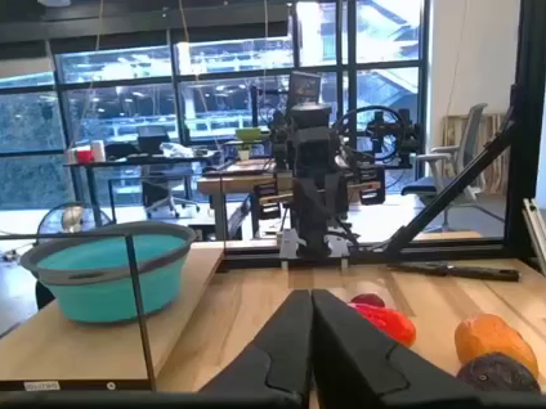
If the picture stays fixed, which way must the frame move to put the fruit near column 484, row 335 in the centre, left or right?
Right
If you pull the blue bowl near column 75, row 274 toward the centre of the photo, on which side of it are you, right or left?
Right
